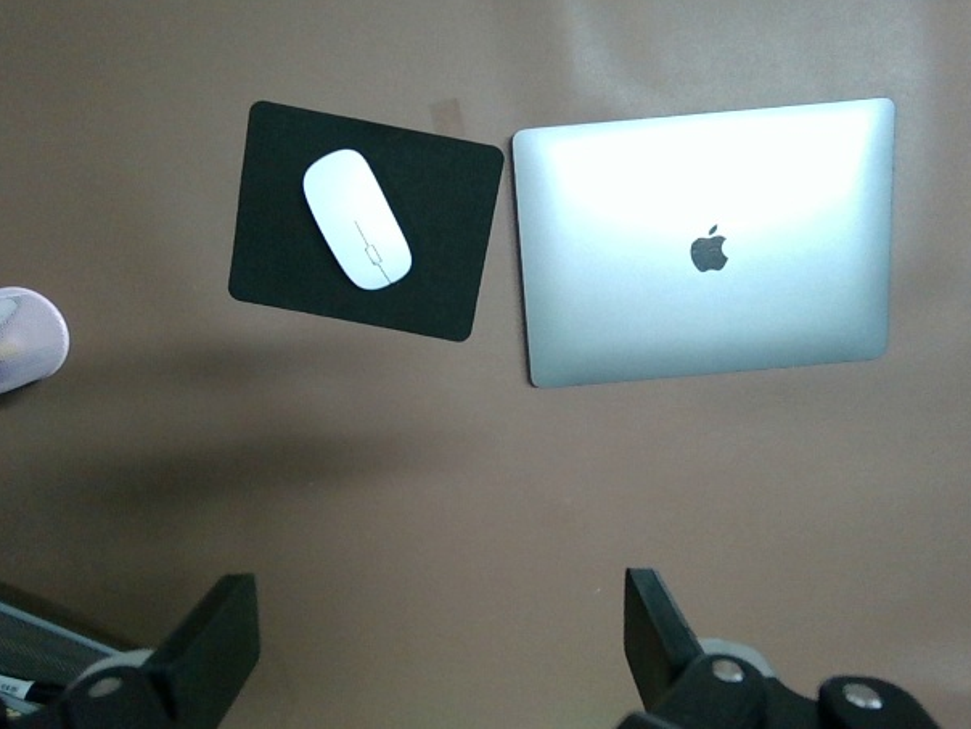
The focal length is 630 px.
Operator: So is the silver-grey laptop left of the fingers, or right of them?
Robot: right
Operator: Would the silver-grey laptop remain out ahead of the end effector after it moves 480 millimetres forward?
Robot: no
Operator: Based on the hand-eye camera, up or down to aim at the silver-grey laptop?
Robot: up
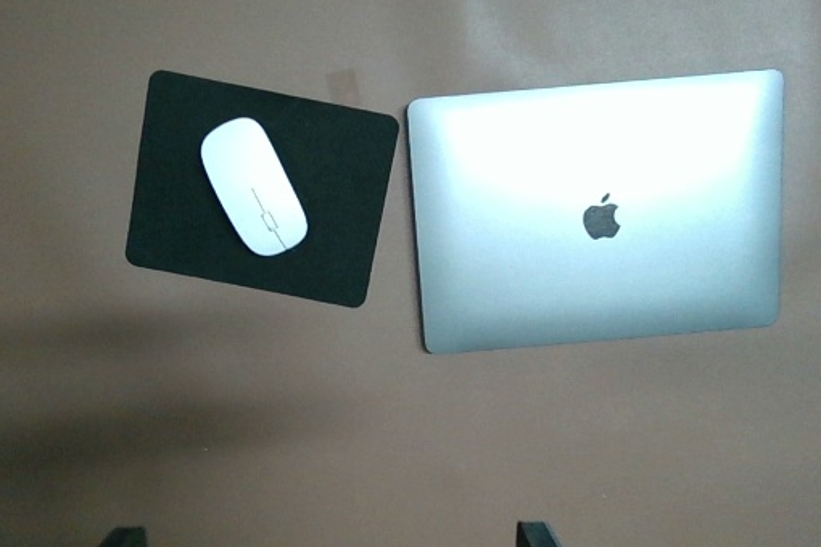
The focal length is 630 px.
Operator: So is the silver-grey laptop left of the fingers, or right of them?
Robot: right
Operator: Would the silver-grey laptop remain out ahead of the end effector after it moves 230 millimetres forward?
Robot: yes
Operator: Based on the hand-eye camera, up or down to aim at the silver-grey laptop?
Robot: up
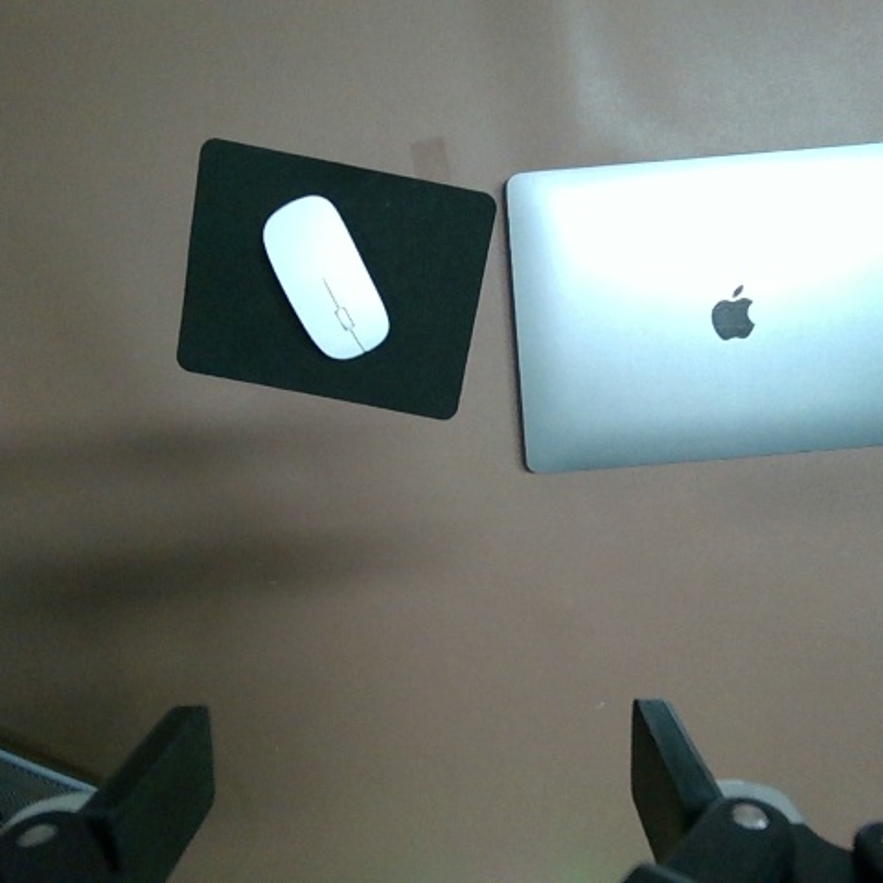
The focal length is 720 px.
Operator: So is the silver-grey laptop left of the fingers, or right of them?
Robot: right
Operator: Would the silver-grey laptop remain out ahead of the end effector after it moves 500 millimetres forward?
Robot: no
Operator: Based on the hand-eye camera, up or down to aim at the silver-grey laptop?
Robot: up
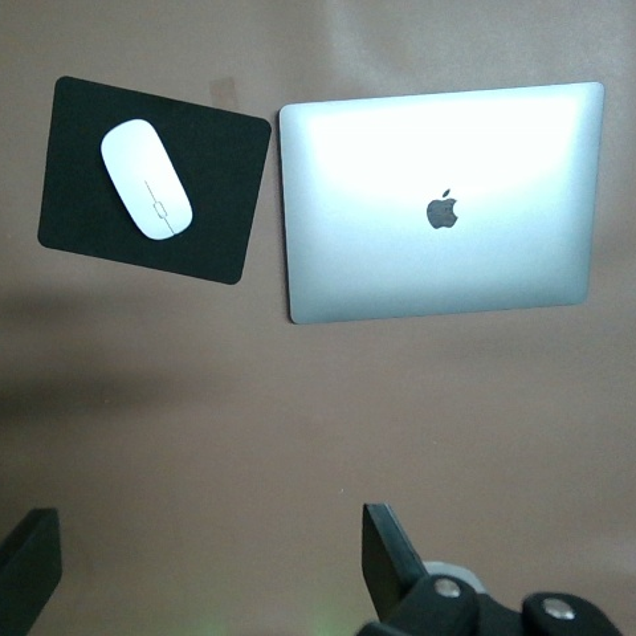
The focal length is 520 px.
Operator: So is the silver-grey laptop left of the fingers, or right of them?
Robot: right
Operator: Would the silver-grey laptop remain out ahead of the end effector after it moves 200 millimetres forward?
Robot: yes
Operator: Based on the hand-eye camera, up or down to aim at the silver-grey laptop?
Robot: up
